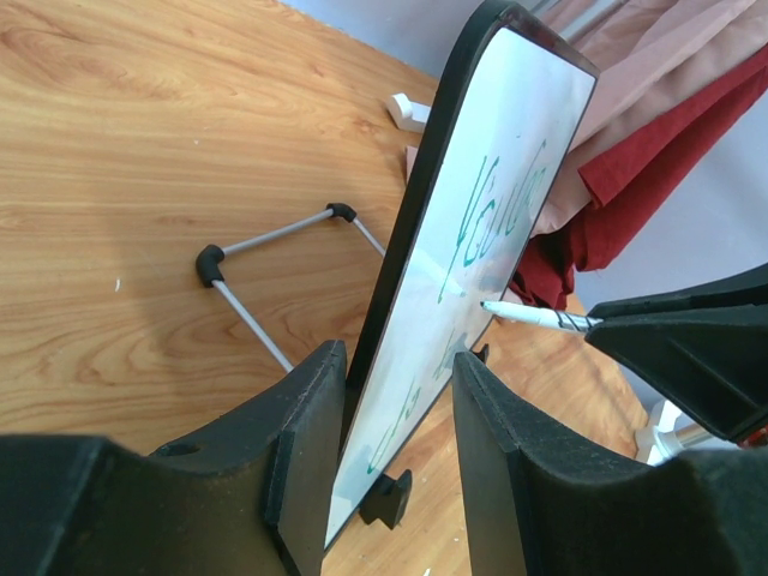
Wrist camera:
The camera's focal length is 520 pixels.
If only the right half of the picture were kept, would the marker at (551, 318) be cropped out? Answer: no
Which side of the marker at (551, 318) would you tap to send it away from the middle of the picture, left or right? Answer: left
